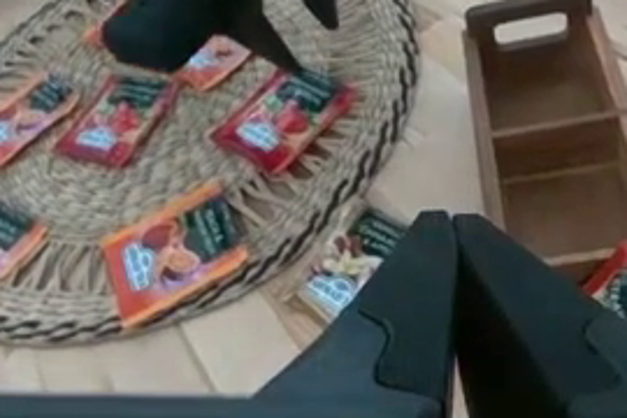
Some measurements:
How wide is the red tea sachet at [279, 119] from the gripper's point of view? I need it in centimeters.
I'd say 7.2 centimeters.
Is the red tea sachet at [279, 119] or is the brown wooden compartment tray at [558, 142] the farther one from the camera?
The red tea sachet, by depth.
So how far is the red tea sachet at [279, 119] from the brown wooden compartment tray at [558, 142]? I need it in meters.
Around 0.181 meters, point to point.
